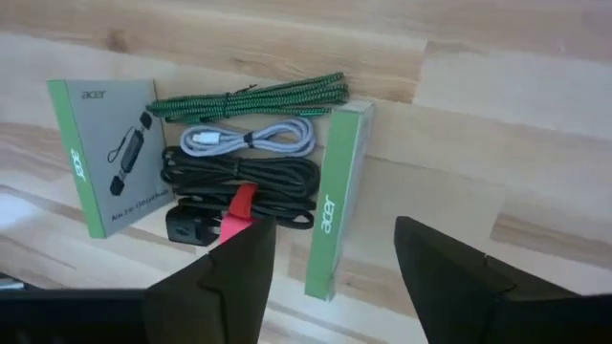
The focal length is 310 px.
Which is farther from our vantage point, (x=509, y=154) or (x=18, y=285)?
(x=18, y=285)

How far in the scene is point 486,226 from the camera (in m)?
0.234

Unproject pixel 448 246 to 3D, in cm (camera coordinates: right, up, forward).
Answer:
(3.7, -1.9, 8.1)

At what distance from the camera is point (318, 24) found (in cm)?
22.7

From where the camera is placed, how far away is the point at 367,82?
0.752ft

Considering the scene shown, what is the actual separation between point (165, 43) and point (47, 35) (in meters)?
0.136

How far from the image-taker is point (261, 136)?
25.1 cm

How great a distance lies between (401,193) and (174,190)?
19.4 cm

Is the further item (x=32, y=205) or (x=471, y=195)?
(x=32, y=205)

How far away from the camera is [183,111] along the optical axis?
0.260 m

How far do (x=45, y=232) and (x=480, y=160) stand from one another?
484 mm

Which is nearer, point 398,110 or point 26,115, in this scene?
point 398,110

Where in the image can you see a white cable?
(250,139)

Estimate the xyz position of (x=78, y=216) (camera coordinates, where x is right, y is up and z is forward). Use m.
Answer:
(-0.264, -0.049, 0.357)

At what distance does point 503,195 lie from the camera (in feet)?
0.736

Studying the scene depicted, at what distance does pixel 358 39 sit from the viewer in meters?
0.223

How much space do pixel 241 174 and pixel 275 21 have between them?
0.123 meters

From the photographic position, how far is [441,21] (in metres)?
0.205

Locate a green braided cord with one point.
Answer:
[250, 98]

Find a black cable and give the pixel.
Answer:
(239,177)
